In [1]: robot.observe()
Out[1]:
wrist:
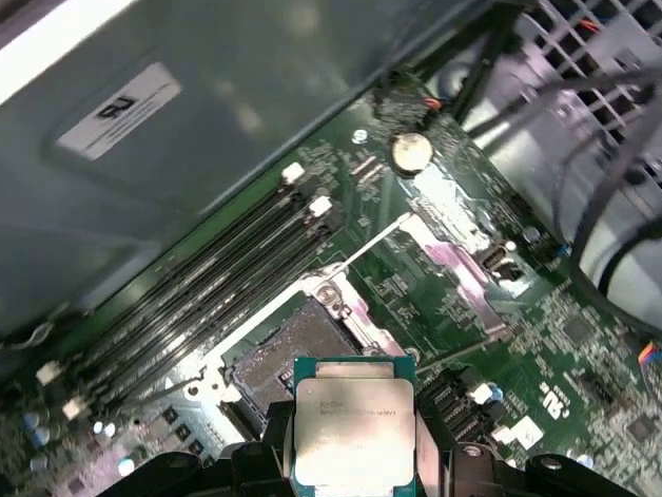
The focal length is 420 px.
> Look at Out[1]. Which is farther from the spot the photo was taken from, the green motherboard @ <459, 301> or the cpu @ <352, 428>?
The green motherboard.
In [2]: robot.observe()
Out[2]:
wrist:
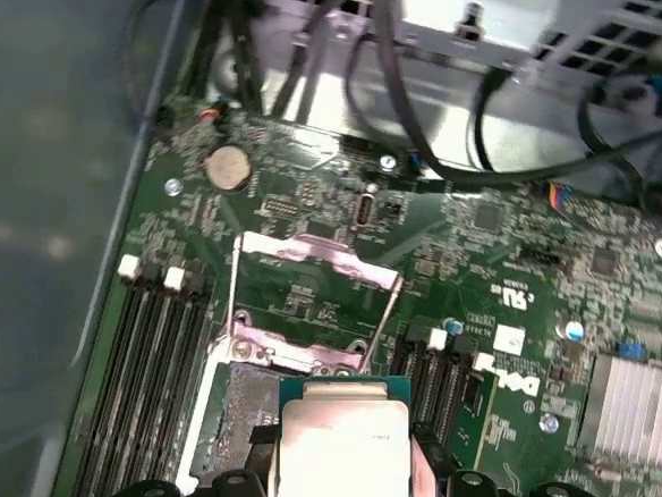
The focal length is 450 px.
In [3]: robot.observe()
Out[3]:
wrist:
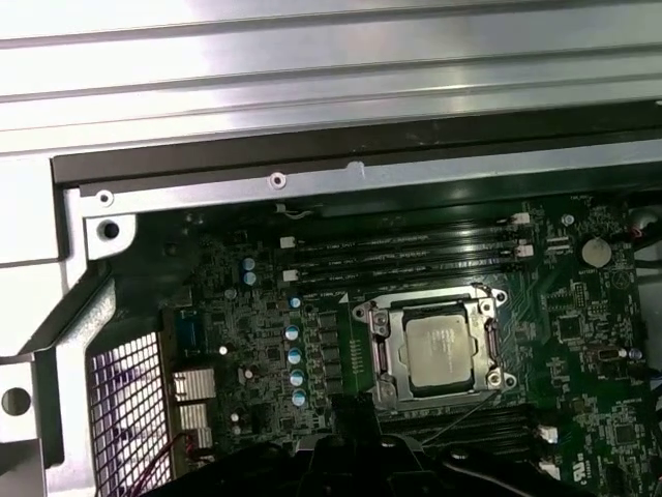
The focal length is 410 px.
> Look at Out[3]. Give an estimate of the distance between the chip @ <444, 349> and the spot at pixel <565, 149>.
About 0.166 meters.
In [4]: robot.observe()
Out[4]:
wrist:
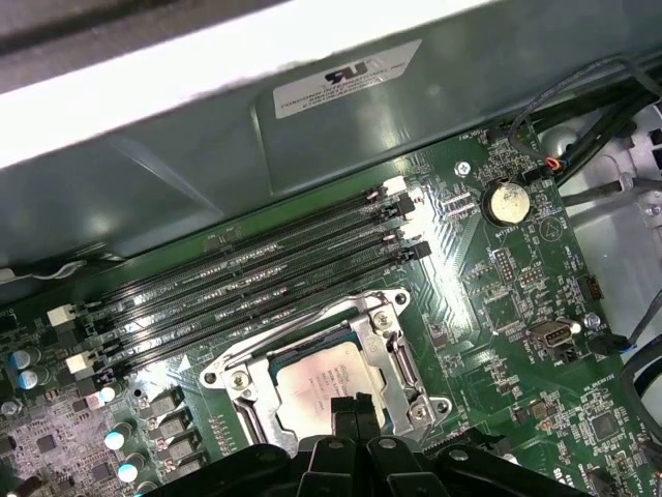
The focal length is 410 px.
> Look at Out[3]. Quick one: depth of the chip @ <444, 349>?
About 0.259 meters.
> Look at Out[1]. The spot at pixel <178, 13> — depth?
About 0.089 meters.
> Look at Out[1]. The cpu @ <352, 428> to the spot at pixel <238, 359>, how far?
About 0.080 meters.
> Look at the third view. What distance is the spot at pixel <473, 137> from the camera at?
About 0.120 meters.
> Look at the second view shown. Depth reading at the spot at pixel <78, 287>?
About 0.183 meters.
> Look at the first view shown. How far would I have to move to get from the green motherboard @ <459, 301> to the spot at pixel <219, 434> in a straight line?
About 0.137 meters.
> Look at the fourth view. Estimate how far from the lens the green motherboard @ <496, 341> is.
About 0.199 meters.
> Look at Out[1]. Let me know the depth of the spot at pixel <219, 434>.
About 0.206 meters.
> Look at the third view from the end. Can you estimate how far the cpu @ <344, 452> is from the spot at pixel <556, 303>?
About 0.127 meters.
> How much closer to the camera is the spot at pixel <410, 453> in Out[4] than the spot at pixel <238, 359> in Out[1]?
0.100 meters.
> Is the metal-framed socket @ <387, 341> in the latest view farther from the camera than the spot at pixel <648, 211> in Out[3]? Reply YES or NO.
NO.
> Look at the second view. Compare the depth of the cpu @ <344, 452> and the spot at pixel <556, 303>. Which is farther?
The spot at pixel <556, 303>.
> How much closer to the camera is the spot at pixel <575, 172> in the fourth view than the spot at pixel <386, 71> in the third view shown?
0.081 meters.
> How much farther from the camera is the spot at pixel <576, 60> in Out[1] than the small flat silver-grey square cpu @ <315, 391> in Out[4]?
0.027 meters.
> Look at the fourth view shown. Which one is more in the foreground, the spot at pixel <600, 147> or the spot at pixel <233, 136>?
The spot at pixel <233, 136>.
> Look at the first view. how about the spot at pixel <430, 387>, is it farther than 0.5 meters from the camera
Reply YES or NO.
NO.
